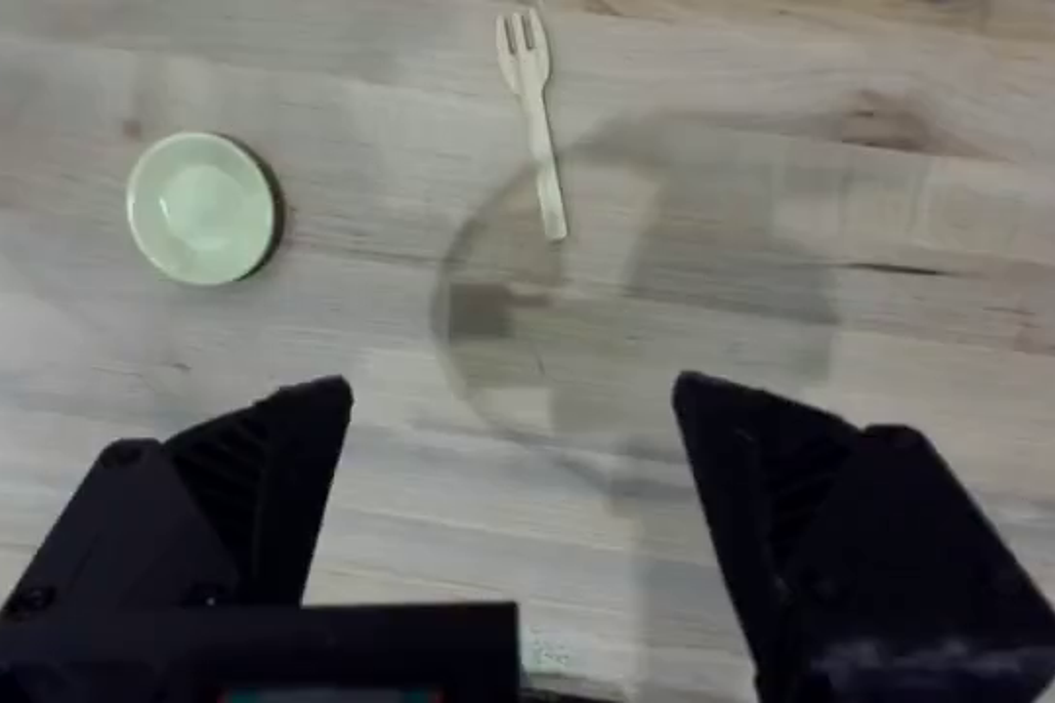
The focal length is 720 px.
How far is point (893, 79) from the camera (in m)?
0.348
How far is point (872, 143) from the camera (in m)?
0.355
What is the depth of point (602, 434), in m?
0.396
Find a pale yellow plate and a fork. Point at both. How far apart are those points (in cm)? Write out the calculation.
Pale yellow plate: at (200, 206), depth ~ 38.2 cm
Fork: at (522, 32), depth ~ 35.3 cm
Gap in the image plane ~ 19.0 cm
Depth gap = 38.2 - 35.3 = 2.9 cm
Distance = sqrt(gap in the image plane**2 + depth gap**2) = sqrt(19.0**2 + 2.9**2) = 19.2 cm
